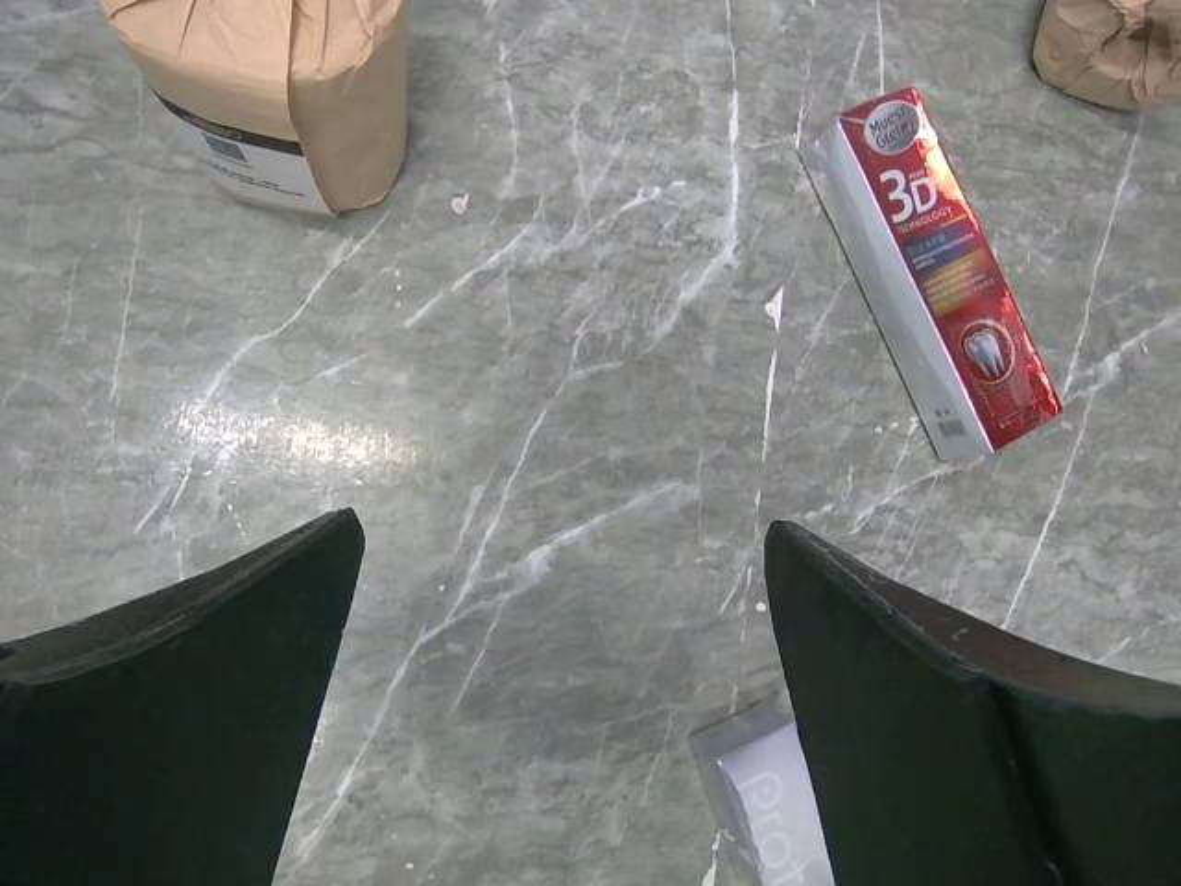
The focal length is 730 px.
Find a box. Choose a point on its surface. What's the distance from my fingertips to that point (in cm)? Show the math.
Where the fingertips would meet: pixel (559, 533), depth ≈ 14.9 cm
Box: pixel (942, 299), depth ≈ 37.9 cm
Ahead = object depth − fingertip depth = 37.9 − 14.9 = 23.0 cm
Right of the fingertips ≈ 19.3 cm
Down from the fingertips ≈ -9.5 cm
Distance = √(ahead² + right² + down²) = √(23.0² + 19.3² + (-9.5)²) = 31.5 cm
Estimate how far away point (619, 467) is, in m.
0.37
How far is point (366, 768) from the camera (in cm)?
32.6
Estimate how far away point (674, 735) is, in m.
0.36
